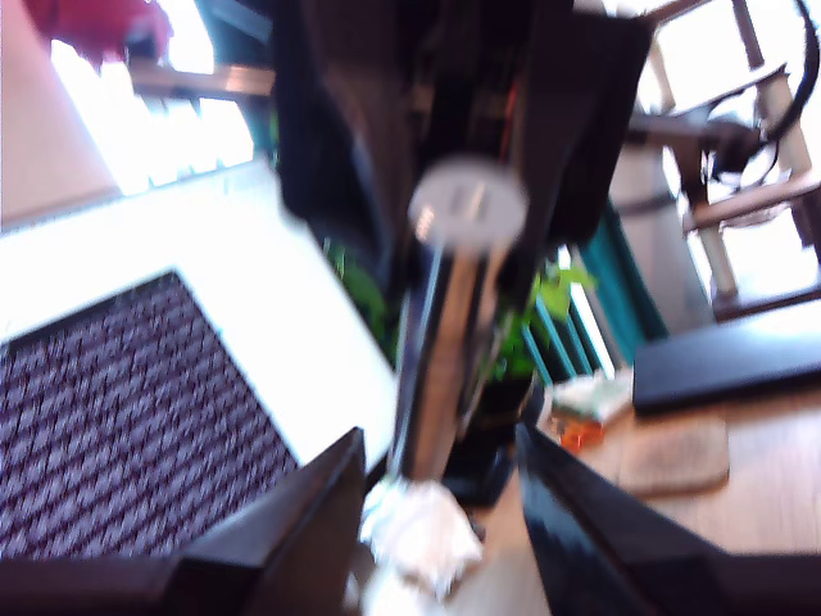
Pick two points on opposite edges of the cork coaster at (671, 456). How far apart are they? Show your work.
True span ≈ 9.9 cm
Edges: (621, 462), (727, 451)
Apparent span = √((727 - 621)² + (462 - 451)²) = 107 px
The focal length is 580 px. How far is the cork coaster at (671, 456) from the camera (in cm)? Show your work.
Depth = focal length · true span / apparent span = 580 · 9.9 / 107 = 53.7 cm
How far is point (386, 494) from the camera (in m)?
0.644
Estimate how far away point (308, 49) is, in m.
0.133
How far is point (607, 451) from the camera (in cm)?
63.6
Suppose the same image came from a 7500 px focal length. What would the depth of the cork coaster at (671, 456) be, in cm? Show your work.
Depth = focal length · true span / apparent span = 7500 · 9.9 / 107 = 693.9 cm
